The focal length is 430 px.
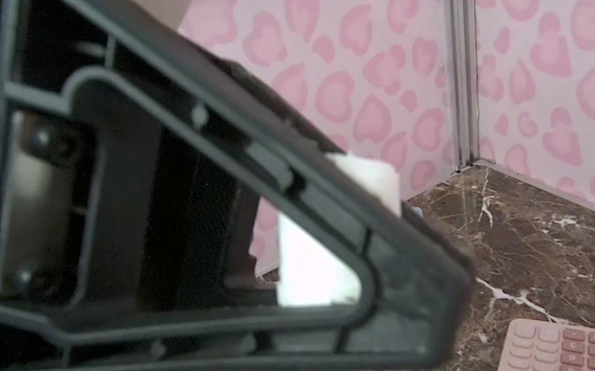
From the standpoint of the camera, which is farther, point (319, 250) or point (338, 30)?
point (338, 30)

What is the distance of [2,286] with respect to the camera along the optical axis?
7.2cm

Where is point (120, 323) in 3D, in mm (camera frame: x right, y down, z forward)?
(-29, 22, 73)

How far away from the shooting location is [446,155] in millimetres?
809

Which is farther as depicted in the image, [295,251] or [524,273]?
[524,273]

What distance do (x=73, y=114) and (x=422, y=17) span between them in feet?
2.373

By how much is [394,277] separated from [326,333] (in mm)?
14

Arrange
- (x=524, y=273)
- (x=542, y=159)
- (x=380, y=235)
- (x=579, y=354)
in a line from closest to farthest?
(x=380, y=235), (x=579, y=354), (x=524, y=273), (x=542, y=159)

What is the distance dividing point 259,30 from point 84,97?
1.945 ft

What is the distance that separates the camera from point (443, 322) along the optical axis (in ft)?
0.192

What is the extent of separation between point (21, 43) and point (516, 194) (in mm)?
671

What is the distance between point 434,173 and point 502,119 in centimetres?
15.3

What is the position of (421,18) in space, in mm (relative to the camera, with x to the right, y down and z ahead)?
(200, -241, 713)

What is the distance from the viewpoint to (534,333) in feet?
1.275

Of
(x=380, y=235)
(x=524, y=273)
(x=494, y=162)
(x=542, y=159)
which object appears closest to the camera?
(x=380, y=235)

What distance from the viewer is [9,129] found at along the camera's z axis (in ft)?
0.229

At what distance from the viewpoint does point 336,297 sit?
0.221 ft

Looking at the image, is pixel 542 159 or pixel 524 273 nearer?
pixel 524 273

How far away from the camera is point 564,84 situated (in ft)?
1.916

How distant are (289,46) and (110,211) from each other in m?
0.606

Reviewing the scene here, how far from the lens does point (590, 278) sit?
17.56 inches

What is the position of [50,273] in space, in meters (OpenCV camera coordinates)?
(-0.042, 0.015, 0.076)

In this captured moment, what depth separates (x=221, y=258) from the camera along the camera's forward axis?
4.34 inches
